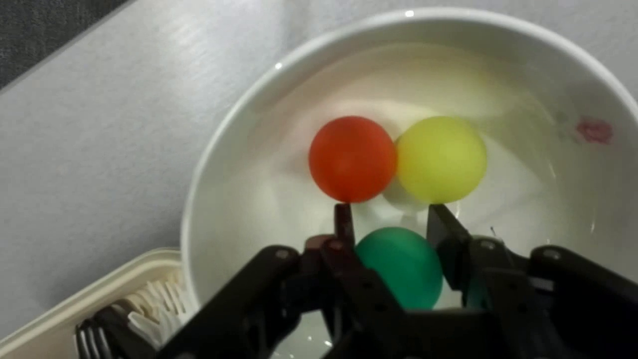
Operator: How far is it from the yellow ball at x=441, y=159 over to the green ball at x=403, y=269, in millimeters?
Robot: 53
Operator: Looking at the red ball at x=353, y=159, how wide is it, in millimeters?
Robot: 41
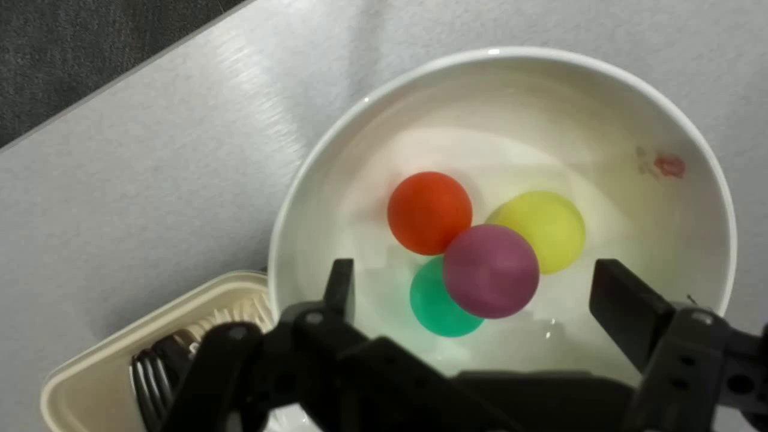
Operator: How far is it from the red ball at x=429, y=213 over to the purple ball at x=492, y=273, in millimeters?
Robot: 46
Operator: Looking at the purple ball at x=492, y=273, how wide is it, in millimeters?
Robot: 40
